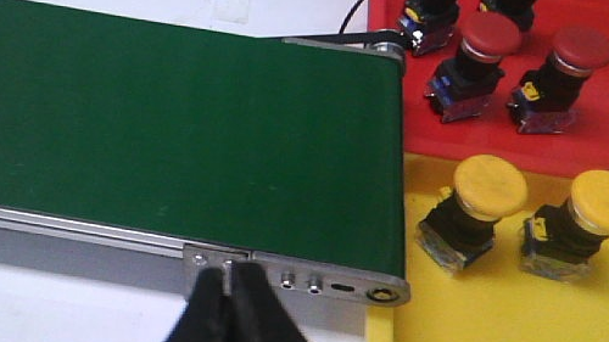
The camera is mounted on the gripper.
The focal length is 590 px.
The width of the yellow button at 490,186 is 3.7 cm.
